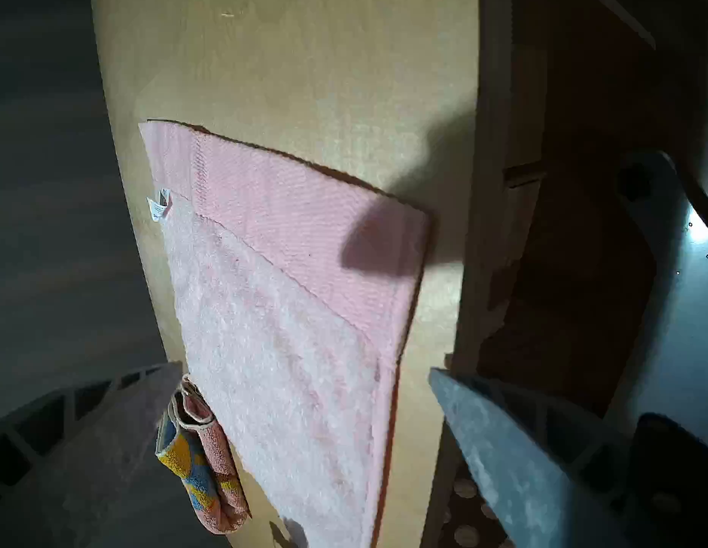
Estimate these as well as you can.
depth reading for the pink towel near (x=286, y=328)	0.203 m
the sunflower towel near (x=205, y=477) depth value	0.449 m
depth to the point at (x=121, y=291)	1.048 m
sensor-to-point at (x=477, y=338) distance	0.131 m
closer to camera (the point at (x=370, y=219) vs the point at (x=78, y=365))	the point at (x=370, y=219)
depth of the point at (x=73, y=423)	0.064 m
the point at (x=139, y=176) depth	0.416 m
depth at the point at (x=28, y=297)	0.871 m
